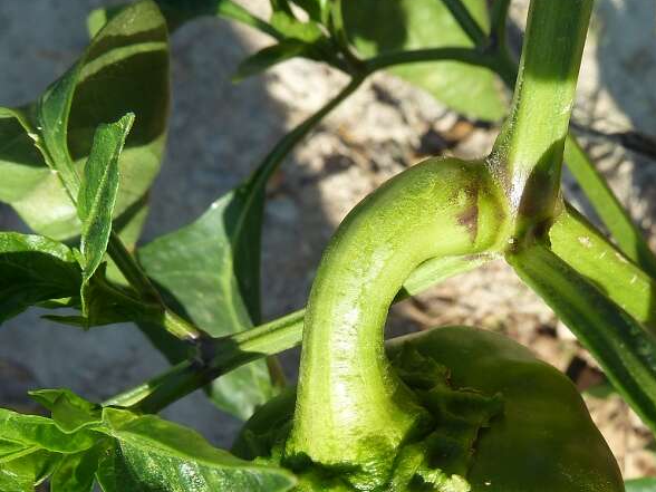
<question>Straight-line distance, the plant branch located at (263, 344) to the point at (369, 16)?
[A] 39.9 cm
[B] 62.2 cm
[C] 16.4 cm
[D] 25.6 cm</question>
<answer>C</answer>
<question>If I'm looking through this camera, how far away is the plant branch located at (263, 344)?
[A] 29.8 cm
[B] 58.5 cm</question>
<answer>A</answer>
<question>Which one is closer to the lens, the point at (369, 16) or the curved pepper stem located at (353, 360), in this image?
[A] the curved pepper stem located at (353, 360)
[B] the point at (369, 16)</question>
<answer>A</answer>
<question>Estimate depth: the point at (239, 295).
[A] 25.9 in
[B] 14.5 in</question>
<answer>B</answer>
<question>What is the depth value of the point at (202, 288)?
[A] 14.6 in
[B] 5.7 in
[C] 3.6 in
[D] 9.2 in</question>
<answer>A</answer>
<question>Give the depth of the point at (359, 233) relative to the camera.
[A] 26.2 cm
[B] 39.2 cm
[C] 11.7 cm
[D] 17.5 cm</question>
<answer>A</answer>
